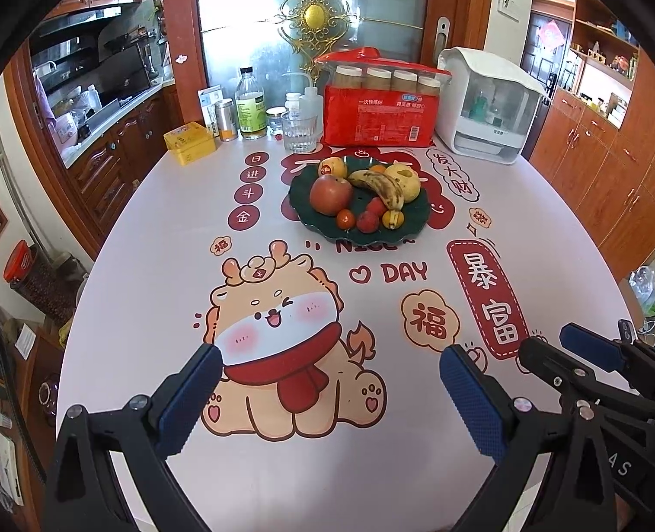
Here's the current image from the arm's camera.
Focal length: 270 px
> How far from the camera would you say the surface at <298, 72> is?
Its depth is about 0.583 metres.
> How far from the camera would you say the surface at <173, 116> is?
Its depth is about 1.639 metres.
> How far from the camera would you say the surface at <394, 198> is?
Its depth is about 0.370 metres.
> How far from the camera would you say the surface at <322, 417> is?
Its depth is about 0.245 metres.
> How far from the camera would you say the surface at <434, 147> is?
Its depth is about 0.624 metres.
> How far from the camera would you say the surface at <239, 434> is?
Its depth is about 0.229 metres.
